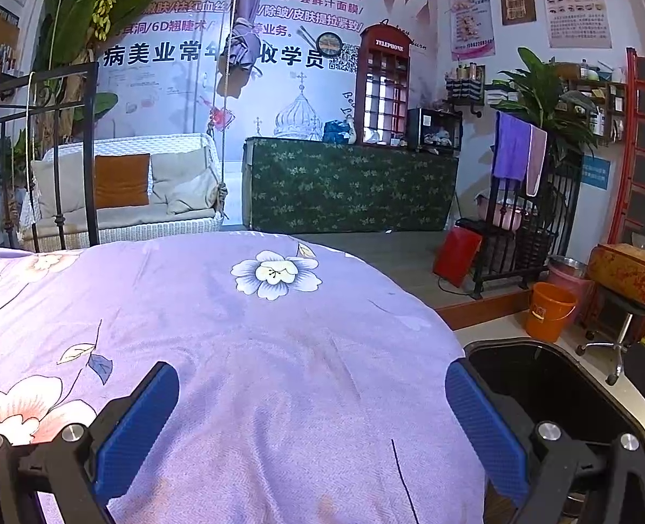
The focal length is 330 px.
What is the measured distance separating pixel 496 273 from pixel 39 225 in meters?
2.49

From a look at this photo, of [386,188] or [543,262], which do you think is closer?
[543,262]

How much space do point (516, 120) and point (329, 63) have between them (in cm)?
188.9

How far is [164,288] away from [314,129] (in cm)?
264.4

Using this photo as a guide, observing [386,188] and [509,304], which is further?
[386,188]

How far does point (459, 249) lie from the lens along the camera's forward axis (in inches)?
70.43

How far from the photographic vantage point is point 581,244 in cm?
182.6

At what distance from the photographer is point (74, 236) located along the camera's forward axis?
3.988ft

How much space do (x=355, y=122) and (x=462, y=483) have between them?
3.02 meters

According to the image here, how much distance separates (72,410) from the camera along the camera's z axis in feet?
0.62

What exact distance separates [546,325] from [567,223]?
94.4 cm

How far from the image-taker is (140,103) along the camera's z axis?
218.0 cm

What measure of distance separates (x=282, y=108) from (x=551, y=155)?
83.40 inches

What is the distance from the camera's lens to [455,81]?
8.547 ft

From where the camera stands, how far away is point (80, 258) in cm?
47.3

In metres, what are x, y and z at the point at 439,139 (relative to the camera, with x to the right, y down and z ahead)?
(1.111, -1.166, 2.870)

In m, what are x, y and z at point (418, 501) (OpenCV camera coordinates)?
(0.060, 0.147, 0.160)

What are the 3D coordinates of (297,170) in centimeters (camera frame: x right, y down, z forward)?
(-18.7, -68.0, 240.8)

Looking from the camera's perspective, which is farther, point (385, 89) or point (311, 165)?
point (385, 89)

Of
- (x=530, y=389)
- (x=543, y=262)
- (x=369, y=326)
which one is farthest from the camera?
(x=543, y=262)

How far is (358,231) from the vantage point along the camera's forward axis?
8.915 feet

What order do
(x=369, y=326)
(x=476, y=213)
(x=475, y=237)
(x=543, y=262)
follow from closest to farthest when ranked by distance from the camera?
(x=369, y=326) → (x=475, y=237) → (x=543, y=262) → (x=476, y=213)

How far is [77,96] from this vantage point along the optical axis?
164.6 centimetres
